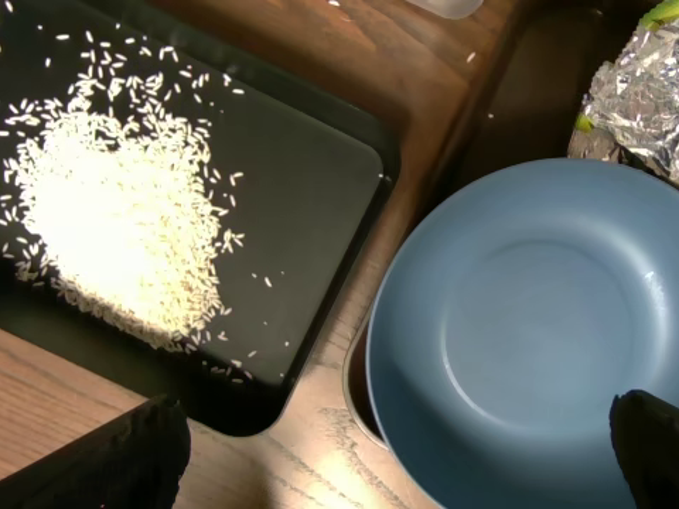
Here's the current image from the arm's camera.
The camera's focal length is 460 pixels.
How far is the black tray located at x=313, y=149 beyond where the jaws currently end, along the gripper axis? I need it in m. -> Roughly 0.202 meters.
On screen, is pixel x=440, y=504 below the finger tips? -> Yes.
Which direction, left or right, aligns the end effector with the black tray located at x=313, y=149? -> Left.
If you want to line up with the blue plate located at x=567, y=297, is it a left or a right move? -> Right.
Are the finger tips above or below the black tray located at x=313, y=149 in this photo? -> Below.
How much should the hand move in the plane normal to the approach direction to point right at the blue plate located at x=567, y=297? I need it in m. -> Right: 0.103 meters / down: 0.072 meters.
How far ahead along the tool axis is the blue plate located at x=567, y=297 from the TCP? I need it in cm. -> Roughly 16.7 centimeters.
